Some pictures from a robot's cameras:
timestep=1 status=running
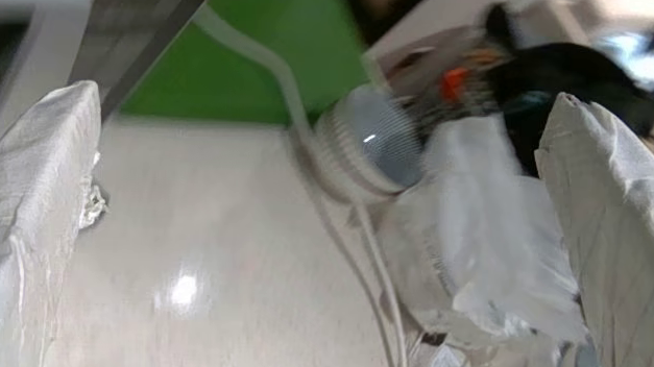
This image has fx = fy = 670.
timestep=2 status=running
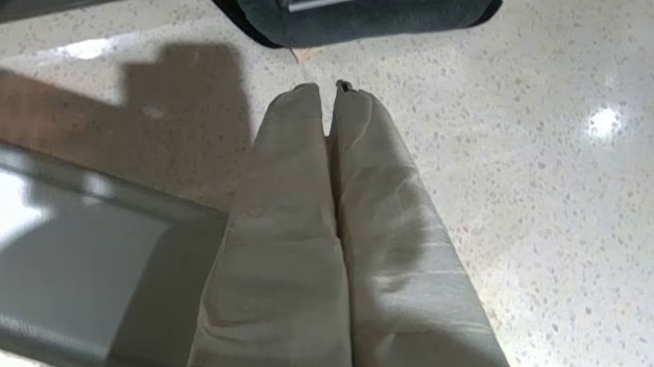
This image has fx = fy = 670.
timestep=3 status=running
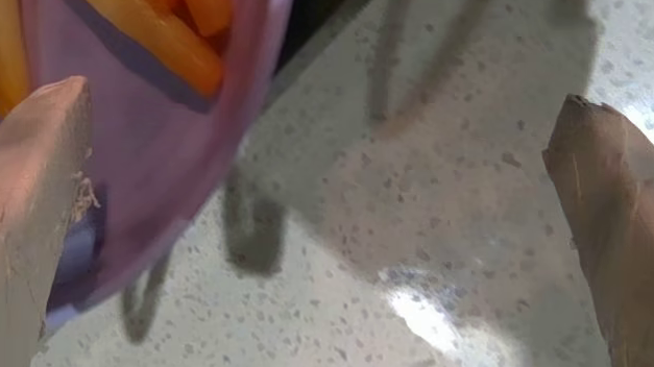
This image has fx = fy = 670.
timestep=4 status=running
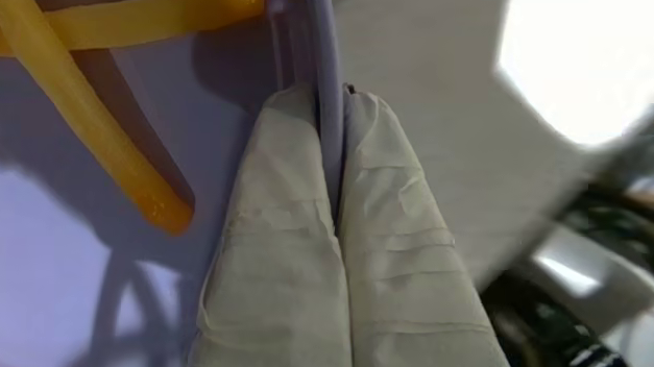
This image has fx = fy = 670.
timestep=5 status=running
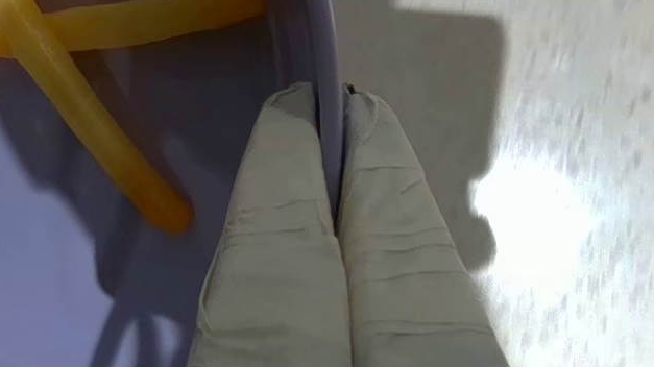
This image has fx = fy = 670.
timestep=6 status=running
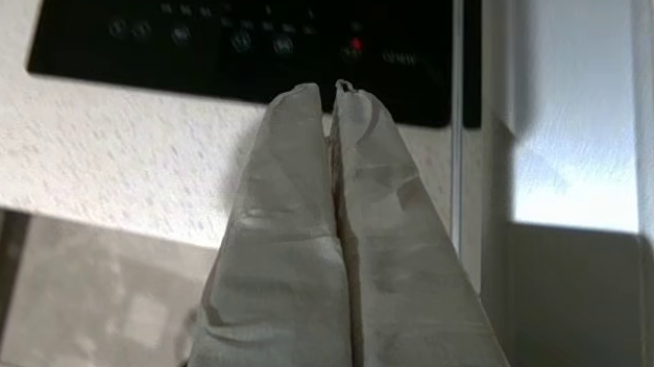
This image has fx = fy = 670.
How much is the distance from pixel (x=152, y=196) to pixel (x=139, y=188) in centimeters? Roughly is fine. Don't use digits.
One centimetre

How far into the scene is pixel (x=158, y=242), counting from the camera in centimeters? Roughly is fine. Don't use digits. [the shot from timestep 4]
Seventeen centimetres

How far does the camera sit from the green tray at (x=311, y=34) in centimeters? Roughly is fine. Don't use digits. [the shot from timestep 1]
Eighty centimetres

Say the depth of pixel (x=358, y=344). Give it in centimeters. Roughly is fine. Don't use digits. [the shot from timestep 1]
Sixty-three centimetres

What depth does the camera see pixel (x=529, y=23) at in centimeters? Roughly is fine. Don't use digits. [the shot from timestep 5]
Twenty-five centimetres

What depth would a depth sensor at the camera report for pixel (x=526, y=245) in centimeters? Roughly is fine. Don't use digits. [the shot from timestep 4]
Twenty-five centimetres

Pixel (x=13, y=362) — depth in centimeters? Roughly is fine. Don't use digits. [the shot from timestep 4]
Nineteen centimetres

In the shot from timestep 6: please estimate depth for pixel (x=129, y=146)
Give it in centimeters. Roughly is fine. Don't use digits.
Forty-five centimetres

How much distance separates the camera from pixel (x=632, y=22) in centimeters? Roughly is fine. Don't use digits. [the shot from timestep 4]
Twenty-two centimetres

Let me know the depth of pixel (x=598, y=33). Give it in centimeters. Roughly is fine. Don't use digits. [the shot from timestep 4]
Twenty-three centimetres

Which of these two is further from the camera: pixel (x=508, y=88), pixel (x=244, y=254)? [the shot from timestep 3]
Pixel (x=244, y=254)

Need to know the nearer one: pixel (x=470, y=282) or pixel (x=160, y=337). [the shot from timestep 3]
Pixel (x=470, y=282)

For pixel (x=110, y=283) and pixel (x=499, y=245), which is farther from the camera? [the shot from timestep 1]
Pixel (x=499, y=245)

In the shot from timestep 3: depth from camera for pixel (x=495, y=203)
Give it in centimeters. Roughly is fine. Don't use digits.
Twenty centimetres

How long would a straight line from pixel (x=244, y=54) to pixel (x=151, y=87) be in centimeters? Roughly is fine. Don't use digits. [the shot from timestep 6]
Seven centimetres

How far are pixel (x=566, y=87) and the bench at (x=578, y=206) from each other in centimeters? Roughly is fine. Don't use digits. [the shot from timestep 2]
Eight centimetres

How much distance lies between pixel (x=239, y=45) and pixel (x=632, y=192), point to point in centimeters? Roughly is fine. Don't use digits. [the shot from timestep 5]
Sixteen centimetres

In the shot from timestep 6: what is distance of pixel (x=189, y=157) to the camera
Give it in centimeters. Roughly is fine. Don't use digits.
Forty-five centimetres

